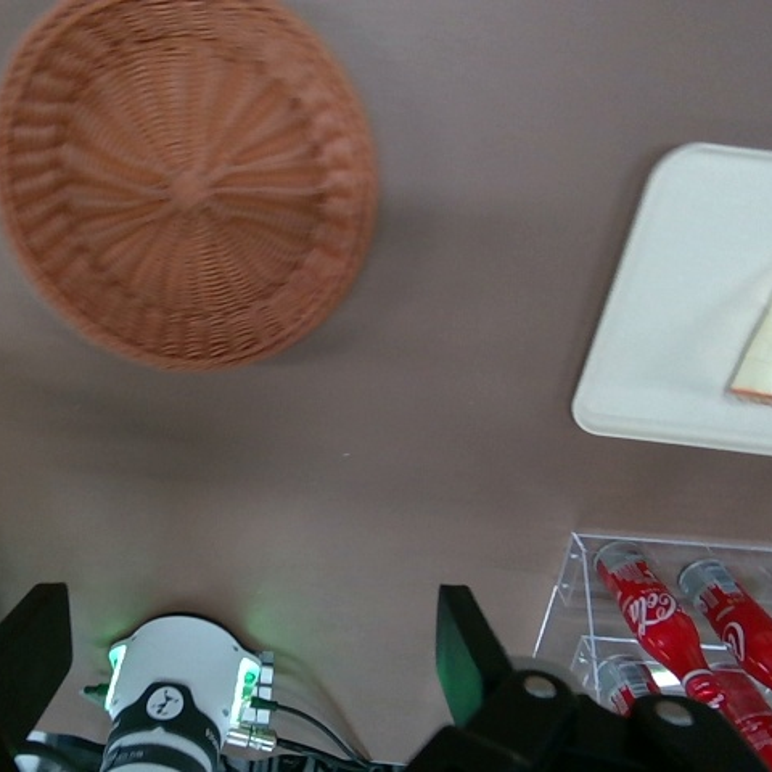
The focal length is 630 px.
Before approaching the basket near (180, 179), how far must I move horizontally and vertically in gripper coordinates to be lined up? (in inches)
Shift 3.4 inches left and 6.6 inches up.

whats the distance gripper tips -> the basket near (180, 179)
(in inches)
It's 16.8 inches.

